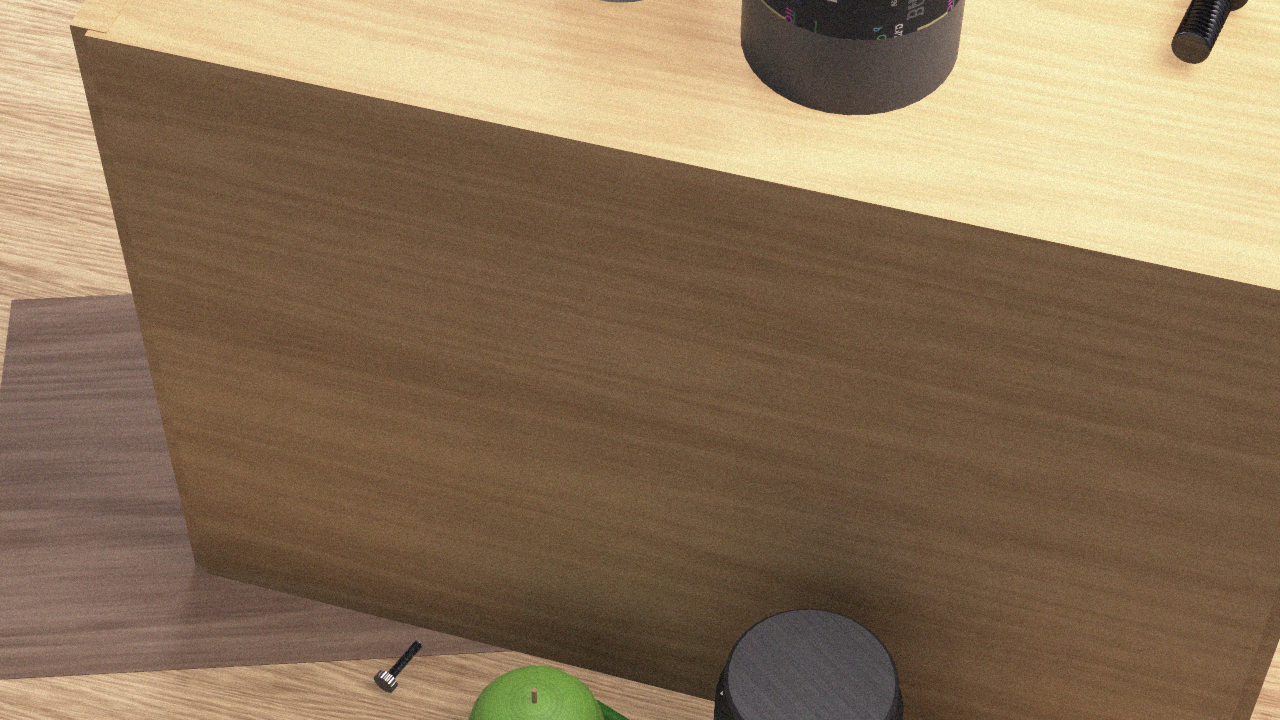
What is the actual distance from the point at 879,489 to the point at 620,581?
0.17 meters

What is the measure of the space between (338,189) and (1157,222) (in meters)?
0.33

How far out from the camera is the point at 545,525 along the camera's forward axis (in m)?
1.16

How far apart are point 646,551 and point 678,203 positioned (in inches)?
9.47

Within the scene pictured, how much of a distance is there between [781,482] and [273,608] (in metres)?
0.32

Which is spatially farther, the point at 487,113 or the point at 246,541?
the point at 246,541

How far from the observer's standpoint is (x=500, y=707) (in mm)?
1165

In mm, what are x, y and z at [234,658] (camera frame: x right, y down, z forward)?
(-206, 151, 1251)

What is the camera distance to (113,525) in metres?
1.30

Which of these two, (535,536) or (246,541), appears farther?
(246,541)

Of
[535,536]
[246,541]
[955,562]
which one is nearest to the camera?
[955,562]

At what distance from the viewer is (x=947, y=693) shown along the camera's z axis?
117.0 centimetres

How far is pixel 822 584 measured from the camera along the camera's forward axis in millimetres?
1133

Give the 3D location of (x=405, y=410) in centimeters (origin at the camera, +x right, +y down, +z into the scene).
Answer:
(-10.7, 2.3, 112.4)

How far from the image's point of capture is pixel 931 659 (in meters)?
1.15

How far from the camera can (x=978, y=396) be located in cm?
100.2

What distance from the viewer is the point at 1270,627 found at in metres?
1.07
